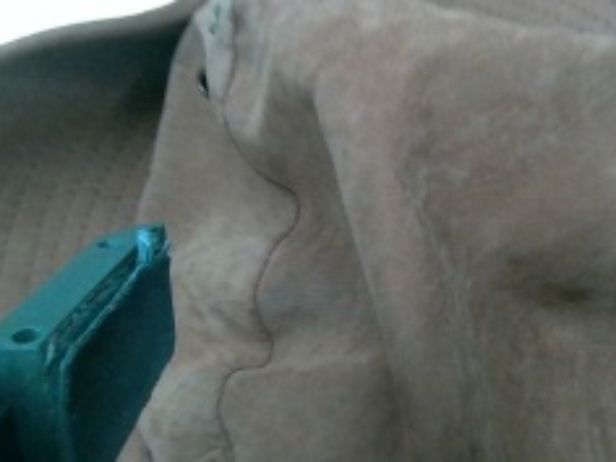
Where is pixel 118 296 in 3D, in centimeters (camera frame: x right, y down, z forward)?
(-2.6, 0.9, 8.0)

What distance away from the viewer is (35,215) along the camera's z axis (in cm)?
19.7

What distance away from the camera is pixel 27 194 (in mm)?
195

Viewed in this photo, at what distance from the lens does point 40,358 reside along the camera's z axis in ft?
0.21

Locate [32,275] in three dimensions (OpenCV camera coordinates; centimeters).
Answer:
(-9.3, 1.5, 19.7)

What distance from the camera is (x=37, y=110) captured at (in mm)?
183

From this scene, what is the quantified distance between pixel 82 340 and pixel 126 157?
144 millimetres

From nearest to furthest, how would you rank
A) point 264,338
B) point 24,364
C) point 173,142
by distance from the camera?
point 24,364
point 264,338
point 173,142

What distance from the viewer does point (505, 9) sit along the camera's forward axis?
191 millimetres

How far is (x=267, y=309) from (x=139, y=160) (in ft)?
0.32

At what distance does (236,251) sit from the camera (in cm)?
14.7

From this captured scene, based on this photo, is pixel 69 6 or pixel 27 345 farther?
pixel 69 6

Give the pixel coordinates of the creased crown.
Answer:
(463, 231)

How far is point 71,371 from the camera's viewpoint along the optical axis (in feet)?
0.22

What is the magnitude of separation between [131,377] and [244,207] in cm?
7.2

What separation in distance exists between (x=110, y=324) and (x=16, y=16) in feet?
0.79

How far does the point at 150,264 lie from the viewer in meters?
0.09
